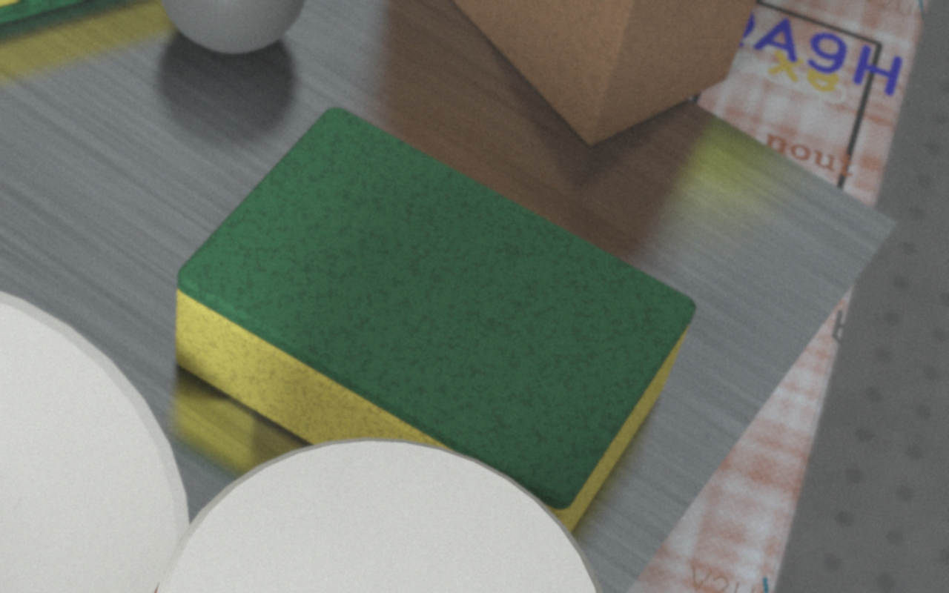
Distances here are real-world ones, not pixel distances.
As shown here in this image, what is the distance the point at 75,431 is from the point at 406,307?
0.272 feet

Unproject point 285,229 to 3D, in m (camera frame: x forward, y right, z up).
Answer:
(0.447, -0.046, 0.016)

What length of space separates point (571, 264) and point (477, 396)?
0.048 metres

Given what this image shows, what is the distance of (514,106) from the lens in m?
0.534

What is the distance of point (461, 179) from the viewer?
1.524 ft

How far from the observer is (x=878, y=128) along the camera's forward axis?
551 millimetres

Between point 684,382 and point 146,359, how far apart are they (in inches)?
5.53

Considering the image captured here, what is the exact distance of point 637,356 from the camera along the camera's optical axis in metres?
0.439

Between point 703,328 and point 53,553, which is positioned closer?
point 53,553

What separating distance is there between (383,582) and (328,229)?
0.155m

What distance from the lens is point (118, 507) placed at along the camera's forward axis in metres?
0.416

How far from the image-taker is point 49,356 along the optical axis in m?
0.428

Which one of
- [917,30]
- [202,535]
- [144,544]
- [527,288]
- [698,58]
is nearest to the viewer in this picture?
[202,535]

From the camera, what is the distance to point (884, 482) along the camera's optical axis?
146.3 centimetres

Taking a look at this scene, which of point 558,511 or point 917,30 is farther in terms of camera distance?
point 917,30

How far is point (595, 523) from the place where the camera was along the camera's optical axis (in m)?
0.454

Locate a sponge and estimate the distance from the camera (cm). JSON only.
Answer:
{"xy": [426, 316], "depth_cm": 43.7}

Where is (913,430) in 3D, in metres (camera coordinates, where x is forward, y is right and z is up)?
(1.499, 0.360, -0.110)
